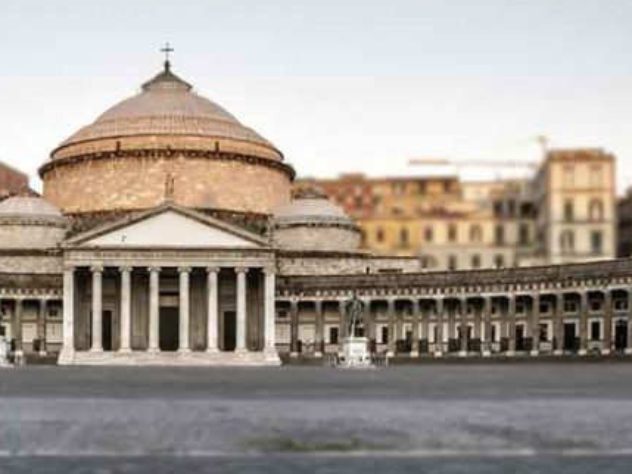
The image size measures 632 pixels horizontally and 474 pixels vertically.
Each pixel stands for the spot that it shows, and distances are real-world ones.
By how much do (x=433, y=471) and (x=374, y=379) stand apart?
2908cm

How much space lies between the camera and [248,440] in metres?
12.6

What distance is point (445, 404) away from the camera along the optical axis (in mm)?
21240

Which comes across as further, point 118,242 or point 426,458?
point 118,242

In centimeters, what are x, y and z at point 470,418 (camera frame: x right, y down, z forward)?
(218, 261, 1672)

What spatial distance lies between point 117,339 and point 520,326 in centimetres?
2767

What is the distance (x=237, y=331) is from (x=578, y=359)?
20.2 meters

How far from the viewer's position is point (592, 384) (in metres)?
32.3

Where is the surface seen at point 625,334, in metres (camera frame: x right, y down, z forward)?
(19.35, 6.28, 75.54)

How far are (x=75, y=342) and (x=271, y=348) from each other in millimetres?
13049

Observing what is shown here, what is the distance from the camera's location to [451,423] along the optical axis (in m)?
15.8

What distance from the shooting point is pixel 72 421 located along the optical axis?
15290 mm

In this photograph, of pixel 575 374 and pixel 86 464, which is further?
pixel 575 374

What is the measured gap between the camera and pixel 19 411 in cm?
1765

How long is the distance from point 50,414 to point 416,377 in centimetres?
2425

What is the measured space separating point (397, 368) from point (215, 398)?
32437mm

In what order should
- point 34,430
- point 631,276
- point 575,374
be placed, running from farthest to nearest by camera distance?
point 631,276 > point 575,374 > point 34,430

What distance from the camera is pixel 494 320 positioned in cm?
8091

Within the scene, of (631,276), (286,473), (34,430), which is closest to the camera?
(286,473)

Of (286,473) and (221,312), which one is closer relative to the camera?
(286,473)

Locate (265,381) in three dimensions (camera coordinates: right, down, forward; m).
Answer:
(-1.60, 4.63, 36.61)

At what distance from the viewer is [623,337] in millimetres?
75523

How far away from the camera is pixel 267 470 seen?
31.7 feet
